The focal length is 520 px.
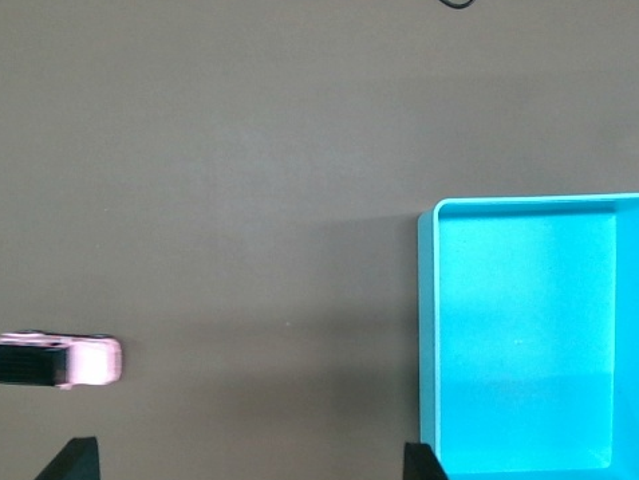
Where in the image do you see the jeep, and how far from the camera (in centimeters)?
[56, 361], 50.5 centimeters

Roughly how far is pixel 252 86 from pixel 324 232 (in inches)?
7.02

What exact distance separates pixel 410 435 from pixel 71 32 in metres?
0.59

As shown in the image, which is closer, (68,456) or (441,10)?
(68,456)

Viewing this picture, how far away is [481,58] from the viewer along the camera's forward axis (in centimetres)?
58.5

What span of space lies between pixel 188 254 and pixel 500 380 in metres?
0.38

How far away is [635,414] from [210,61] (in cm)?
59.5

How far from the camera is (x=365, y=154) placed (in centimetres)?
58.0

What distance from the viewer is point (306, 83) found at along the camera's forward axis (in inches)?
22.64

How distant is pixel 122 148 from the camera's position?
0.57 meters

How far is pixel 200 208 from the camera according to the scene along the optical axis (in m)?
0.57

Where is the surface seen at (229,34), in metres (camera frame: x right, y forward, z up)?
(-0.098, 0.570, 0.224)

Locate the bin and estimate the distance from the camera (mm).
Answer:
(555, 372), 593 mm

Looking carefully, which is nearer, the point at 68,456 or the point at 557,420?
the point at 68,456

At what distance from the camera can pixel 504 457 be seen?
592mm

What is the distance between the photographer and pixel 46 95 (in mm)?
561

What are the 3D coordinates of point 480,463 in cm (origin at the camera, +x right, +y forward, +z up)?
(18.4, 59.1, -25.6)

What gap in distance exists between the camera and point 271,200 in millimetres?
576
